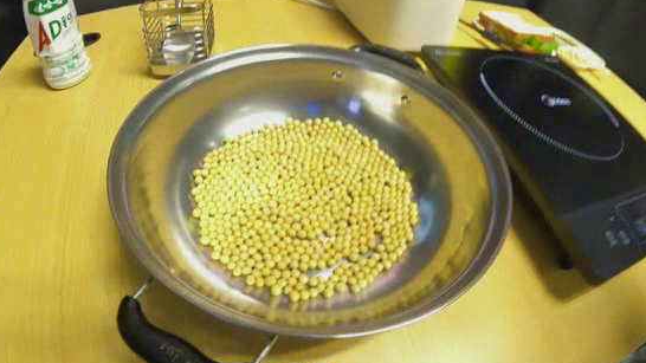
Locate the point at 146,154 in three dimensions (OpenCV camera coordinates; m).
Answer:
(-0.128, -0.024, 0.253)

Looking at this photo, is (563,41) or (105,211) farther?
(563,41)

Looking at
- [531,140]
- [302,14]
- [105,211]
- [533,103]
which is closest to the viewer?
[105,211]

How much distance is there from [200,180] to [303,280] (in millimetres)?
120

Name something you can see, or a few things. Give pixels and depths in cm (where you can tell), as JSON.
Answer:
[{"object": "wooden tabletop", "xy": [24, 263], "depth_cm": 23.0}, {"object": "wire holder", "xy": [178, 28]}, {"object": "pot", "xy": [309, 186], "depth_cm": 30.1}, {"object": "sandwich", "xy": [519, 32], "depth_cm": 53.3}, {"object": "bottle", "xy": [56, 23], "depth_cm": 32.7}, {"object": "cooktop", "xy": [568, 151], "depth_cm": 32.4}]

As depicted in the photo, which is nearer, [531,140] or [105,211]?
[105,211]

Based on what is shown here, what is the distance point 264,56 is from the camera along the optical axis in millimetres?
316

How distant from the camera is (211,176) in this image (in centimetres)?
29.1

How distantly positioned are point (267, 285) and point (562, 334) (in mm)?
243

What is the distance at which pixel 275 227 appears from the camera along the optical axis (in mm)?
273

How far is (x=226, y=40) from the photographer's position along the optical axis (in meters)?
0.500

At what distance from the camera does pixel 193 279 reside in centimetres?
21.7

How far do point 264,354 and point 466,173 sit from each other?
208 millimetres

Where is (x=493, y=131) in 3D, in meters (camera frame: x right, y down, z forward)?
(0.164, -0.055, 0.335)

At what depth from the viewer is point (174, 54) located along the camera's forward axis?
1.331ft

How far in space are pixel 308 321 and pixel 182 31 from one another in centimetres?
37.7

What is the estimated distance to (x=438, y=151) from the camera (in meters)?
0.307

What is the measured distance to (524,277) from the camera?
0.913 ft
